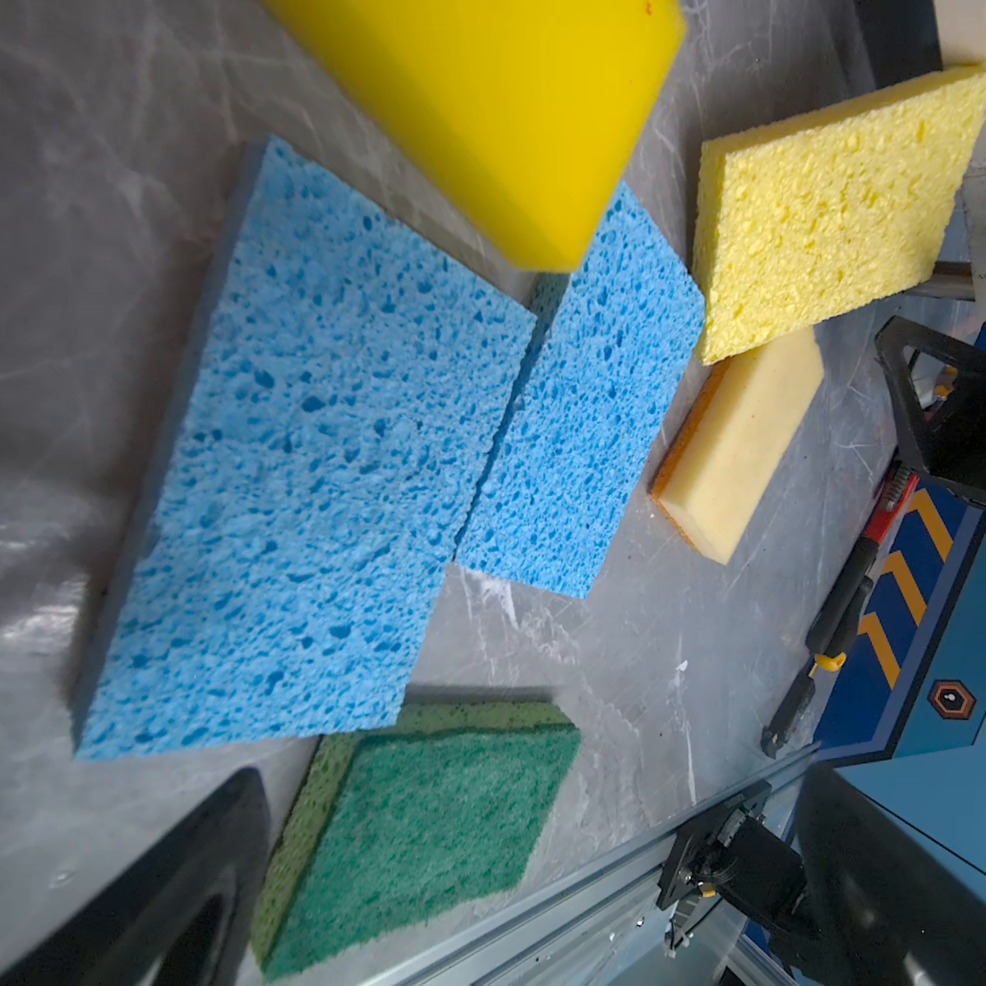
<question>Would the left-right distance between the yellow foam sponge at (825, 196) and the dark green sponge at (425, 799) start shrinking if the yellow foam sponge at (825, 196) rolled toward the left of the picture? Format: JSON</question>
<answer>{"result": "yes"}</answer>
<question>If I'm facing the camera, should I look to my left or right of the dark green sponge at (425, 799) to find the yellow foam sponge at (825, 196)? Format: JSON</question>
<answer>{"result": "left"}</answer>
